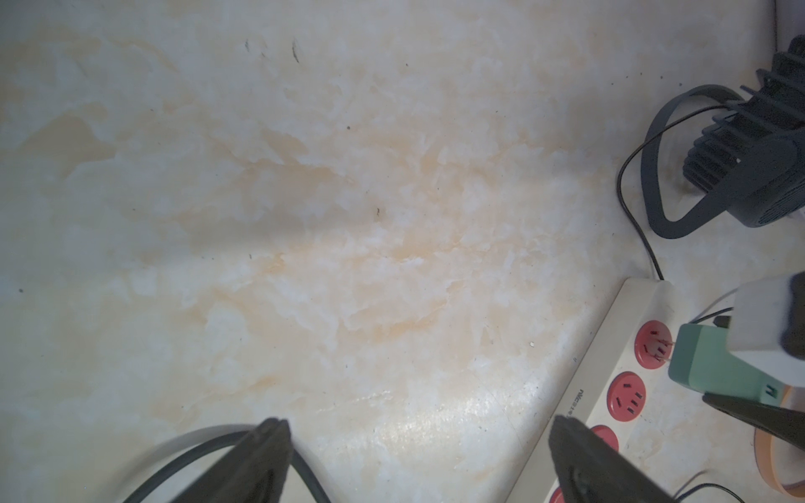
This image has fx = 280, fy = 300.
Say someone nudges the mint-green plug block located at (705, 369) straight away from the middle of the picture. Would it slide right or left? right
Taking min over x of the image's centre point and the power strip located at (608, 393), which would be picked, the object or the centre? the centre
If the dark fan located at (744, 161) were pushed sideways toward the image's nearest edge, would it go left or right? right
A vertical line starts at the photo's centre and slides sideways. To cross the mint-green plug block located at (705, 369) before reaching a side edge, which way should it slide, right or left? right
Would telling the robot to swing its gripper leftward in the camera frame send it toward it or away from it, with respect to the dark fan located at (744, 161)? away from it
